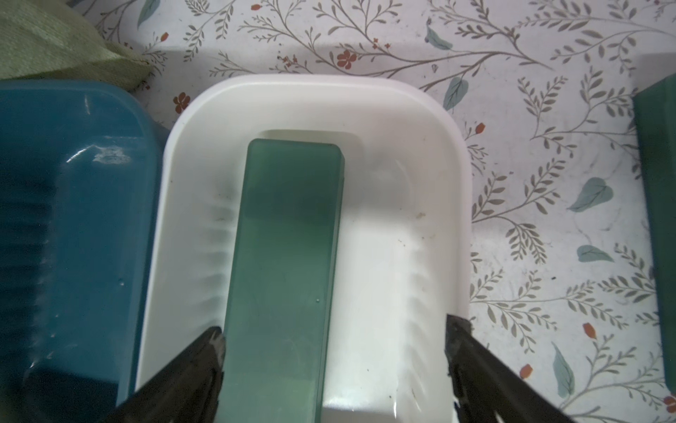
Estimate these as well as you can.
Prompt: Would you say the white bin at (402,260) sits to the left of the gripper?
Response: no

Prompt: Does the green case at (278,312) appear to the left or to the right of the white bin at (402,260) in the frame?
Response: left

